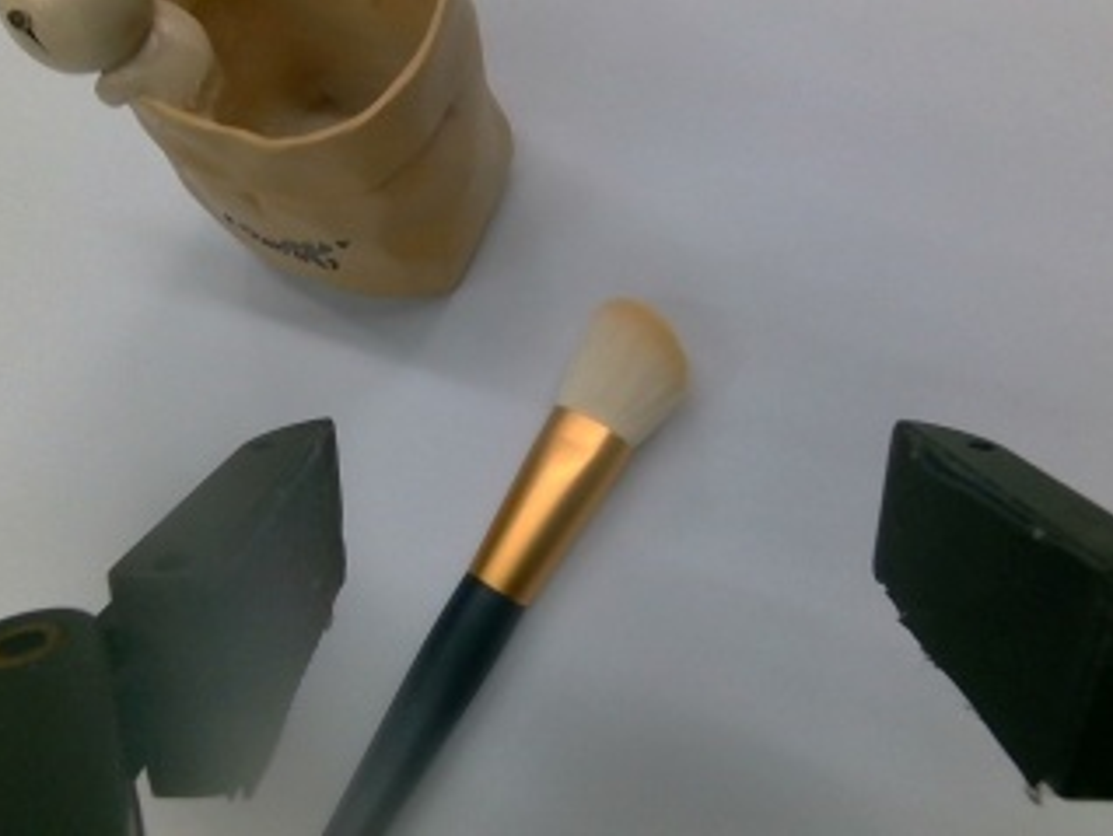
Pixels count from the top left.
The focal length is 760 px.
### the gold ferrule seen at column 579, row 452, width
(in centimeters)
1.9 cm

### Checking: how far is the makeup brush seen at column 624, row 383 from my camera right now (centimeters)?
Close to 18.5 cm.

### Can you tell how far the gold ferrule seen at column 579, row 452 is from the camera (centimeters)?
About 18.3 cm.

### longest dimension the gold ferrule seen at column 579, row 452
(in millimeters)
About 46 mm, I think.

